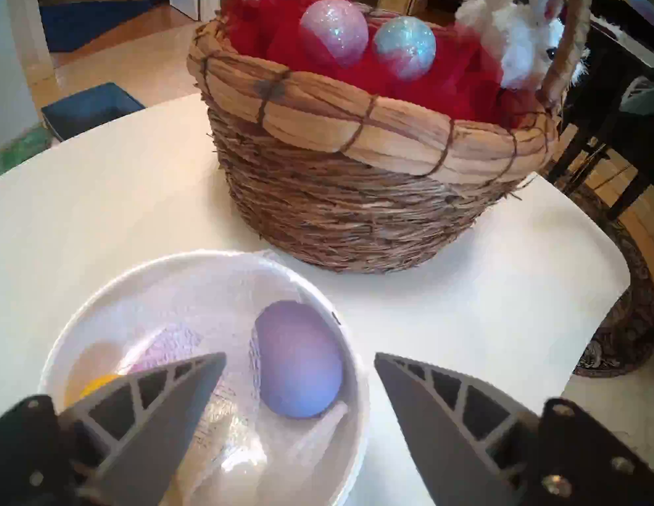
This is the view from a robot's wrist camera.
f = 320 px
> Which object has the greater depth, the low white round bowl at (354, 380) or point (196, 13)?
point (196, 13)
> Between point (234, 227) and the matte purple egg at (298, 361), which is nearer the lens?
the matte purple egg at (298, 361)
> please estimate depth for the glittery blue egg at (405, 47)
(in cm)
roughly 18 cm
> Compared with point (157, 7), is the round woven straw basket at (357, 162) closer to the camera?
yes
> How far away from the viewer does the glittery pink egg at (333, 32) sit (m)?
roughly 0.16 m
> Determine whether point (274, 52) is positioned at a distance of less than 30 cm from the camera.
yes
